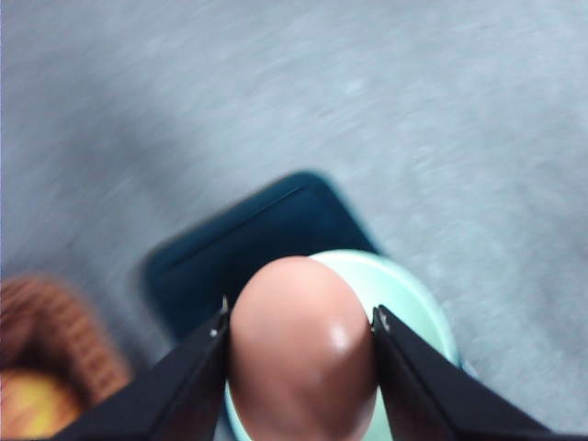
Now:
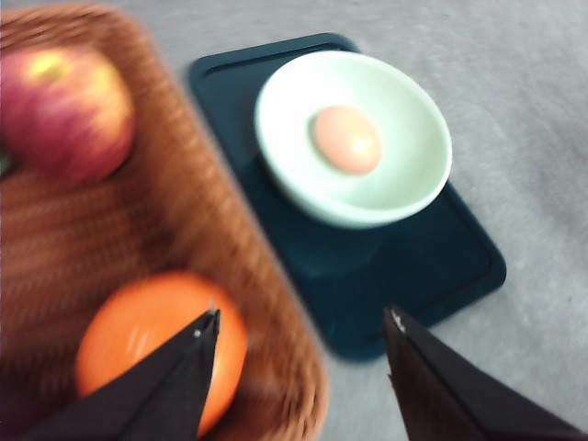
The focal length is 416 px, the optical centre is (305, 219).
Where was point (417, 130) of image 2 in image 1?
[412, 314]
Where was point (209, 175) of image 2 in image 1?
out of view
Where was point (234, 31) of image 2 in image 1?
[193, 193]
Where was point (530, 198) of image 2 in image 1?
[537, 332]
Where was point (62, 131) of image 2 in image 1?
out of view
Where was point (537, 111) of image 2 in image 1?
[538, 210]
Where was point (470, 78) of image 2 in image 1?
[463, 184]
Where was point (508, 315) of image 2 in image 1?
out of view
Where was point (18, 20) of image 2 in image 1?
out of view
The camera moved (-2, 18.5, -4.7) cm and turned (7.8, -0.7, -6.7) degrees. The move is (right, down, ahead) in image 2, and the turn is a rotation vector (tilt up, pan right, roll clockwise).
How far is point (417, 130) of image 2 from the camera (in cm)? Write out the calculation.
In image 1: (412, 314)
Lens distortion: small
Without the rotation = (412, 314) rotated by (-7.8, 0.7, 6.7) degrees = (406, 389)
Shift in y = 389 - 130 = 259 px
Pixels from centre = 389 - 219 = 170 px
Depth = (focal length * move down - pixels from centre * move ahead) / shift = (416 * 18.5 - 170 * (-4.7)) / 259 = (7696 - (-799)) / 259 = 8495 / 259 = 32.8 cm
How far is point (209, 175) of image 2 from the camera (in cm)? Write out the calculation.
In image 1: out of view, so can't triangulate
Depth by eye: about 23.8 cm
